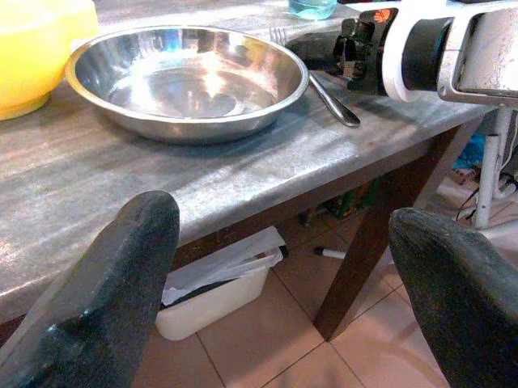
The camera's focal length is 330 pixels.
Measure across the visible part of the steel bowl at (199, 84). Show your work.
Physical size ≈ 14.9 cm
Edge pixels: (69, 81), (305, 88)
Size in the image = sqrt((305 - 69)^2 + (88 - 81)^2) = 236 px
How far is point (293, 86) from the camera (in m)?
0.25
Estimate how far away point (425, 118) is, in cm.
27.1
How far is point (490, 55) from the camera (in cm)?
18.8
